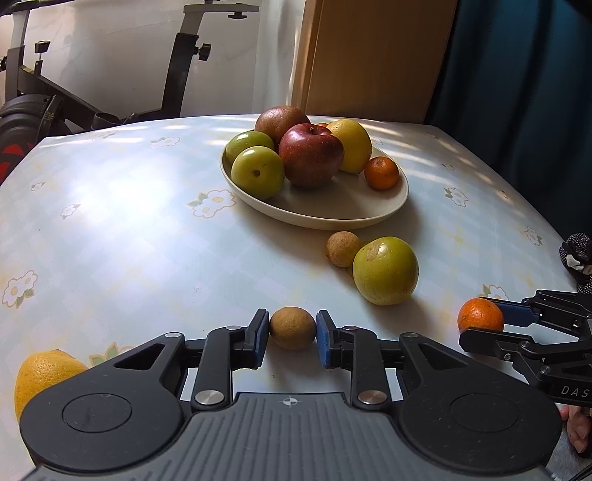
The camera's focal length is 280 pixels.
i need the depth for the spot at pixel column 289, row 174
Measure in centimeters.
approx. 24.2 cm
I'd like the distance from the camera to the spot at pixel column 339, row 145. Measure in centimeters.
approx. 23.8 cm
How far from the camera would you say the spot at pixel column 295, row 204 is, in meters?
approx. 0.256 m
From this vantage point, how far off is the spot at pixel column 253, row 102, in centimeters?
approx. 97.9 cm
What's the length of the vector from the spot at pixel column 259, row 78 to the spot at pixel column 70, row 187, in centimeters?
approx. 80.1 cm
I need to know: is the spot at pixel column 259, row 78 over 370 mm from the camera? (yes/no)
yes
